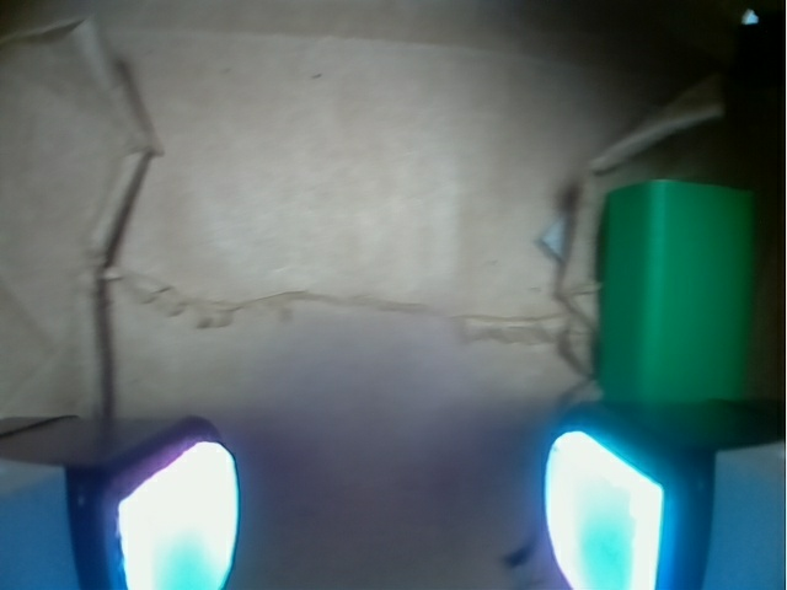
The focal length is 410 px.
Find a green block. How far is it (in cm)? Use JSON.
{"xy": [676, 255], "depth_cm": 7.9}
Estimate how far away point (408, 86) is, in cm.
9.3
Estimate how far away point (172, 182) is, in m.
0.089
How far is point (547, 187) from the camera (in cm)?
9.6
